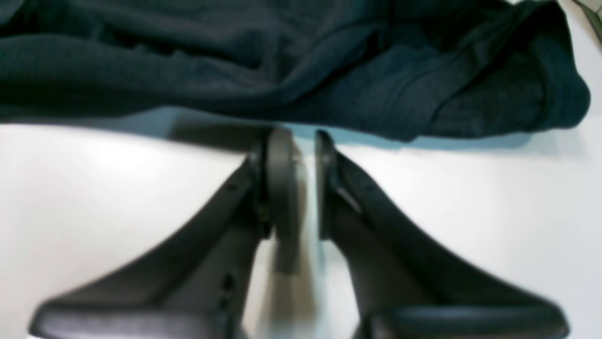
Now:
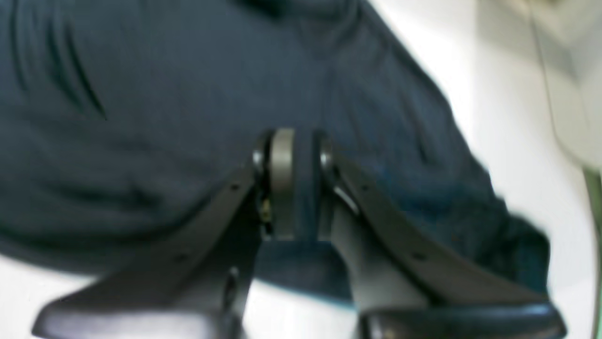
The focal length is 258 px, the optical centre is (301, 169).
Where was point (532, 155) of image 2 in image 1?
out of view
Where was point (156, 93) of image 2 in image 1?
out of view
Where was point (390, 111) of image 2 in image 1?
out of view
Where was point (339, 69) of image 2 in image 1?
out of view
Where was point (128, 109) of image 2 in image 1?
out of view
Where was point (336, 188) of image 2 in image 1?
on the gripper
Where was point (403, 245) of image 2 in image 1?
on the gripper
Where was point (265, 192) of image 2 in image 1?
on the gripper
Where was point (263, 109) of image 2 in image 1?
out of view
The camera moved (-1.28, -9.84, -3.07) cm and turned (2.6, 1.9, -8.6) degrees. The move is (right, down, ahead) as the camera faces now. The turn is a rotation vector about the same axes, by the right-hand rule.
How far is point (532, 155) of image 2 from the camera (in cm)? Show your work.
Match in image 1: out of view, so can't triangulate
Depth ≈ 25.2 cm
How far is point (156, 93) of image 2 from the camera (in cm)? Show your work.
Match in image 1: out of view, so can't triangulate
Depth ≈ 18.9 cm
